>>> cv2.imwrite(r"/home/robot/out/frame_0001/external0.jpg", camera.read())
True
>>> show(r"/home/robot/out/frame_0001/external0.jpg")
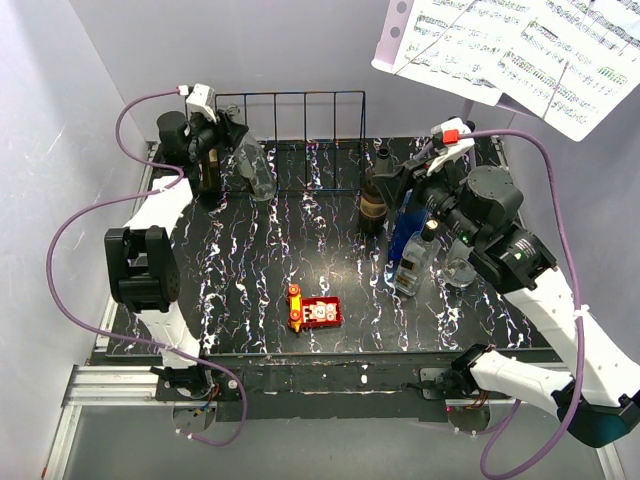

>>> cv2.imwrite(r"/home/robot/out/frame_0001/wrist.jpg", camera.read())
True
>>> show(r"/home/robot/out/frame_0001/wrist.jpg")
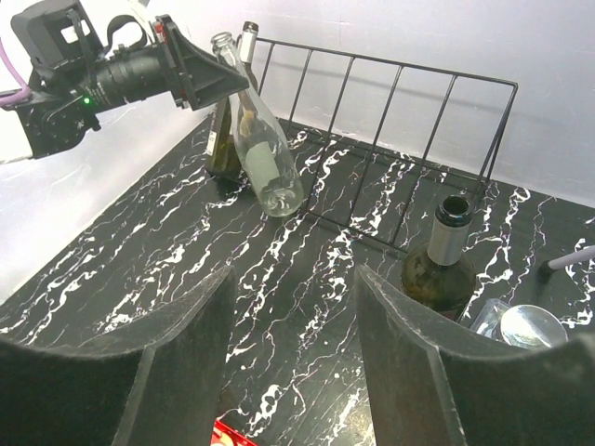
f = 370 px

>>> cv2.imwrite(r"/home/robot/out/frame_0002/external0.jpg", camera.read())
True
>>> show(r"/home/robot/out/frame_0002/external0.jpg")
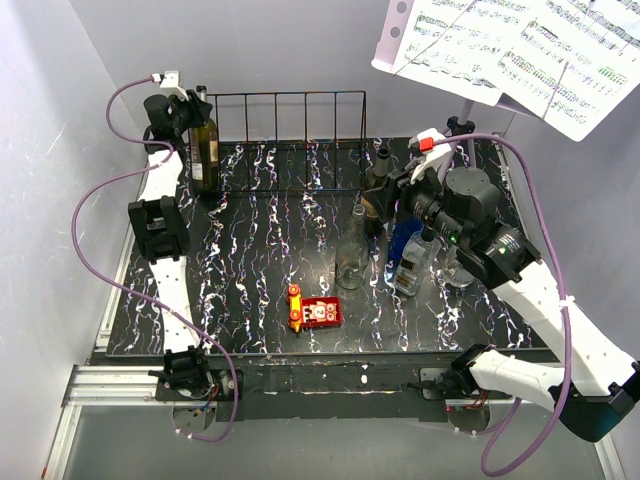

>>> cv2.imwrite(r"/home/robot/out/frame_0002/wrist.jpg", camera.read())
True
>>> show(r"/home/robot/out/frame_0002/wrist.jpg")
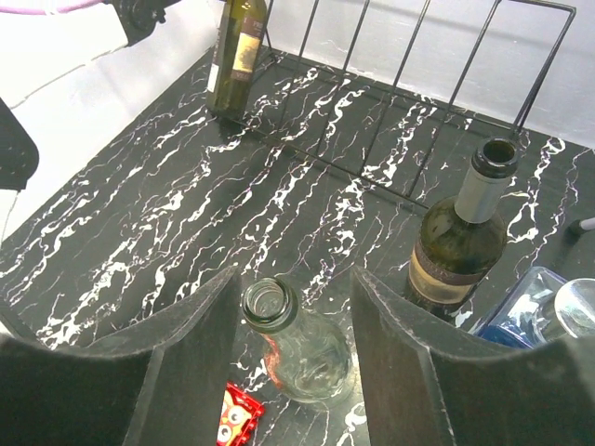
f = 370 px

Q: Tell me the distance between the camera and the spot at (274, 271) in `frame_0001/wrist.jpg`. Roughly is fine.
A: 62cm
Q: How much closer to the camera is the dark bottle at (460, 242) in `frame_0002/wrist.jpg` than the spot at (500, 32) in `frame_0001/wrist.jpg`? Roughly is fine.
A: 20cm
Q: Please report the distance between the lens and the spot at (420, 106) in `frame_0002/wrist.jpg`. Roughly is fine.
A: 65cm
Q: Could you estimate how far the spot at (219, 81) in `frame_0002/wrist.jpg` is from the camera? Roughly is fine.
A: 65cm
